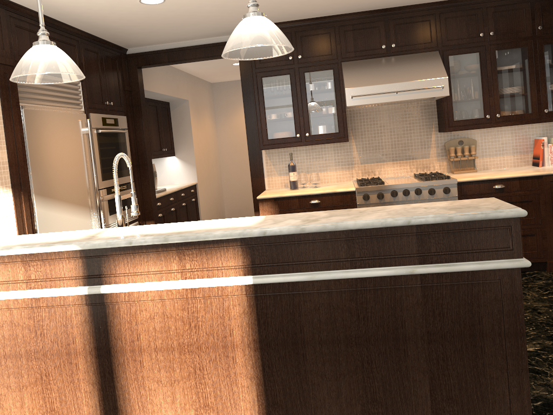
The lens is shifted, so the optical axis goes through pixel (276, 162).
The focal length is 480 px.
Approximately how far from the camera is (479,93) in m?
4.59

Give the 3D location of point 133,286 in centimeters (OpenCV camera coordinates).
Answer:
(-57, 49, 190)

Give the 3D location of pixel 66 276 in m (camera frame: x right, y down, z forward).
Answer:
(-0.86, 0.47, 1.96)

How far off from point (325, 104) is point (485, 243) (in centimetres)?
315

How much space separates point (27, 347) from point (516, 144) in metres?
4.60

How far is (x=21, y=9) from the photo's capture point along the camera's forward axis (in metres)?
3.51

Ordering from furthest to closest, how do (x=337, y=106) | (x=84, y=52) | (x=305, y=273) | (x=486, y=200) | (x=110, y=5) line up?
(x=337, y=106) → (x=84, y=52) → (x=110, y=5) → (x=486, y=200) → (x=305, y=273)

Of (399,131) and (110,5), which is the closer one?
(110,5)

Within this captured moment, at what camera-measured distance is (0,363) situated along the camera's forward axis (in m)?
2.02

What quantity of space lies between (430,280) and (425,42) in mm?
3370

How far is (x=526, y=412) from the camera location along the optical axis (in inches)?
69.3

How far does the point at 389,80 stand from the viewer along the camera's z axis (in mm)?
4420

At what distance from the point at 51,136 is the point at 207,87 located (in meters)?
4.89

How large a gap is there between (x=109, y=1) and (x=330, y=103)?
7.32 feet

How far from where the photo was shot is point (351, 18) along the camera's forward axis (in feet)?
15.4

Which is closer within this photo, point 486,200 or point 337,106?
point 486,200

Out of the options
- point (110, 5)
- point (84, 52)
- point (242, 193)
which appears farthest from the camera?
point (242, 193)

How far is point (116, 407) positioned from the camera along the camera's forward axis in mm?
1967

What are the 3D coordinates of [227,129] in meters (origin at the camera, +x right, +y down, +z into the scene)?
(-0.91, -0.60, 8.80)

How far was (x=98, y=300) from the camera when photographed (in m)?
1.94

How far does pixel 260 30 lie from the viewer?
6.43 feet

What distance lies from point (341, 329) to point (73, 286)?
3.59ft

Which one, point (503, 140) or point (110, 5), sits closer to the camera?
point (110, 5)
